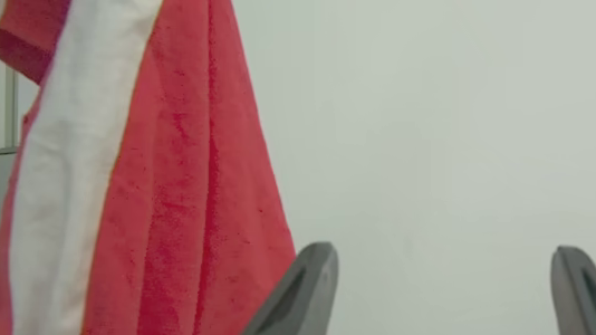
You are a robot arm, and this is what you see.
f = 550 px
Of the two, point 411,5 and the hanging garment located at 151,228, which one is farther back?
point 411,5

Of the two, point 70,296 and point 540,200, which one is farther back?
point 540,200

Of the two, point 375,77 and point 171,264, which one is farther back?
point 375,77

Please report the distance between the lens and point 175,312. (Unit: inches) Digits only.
7.9

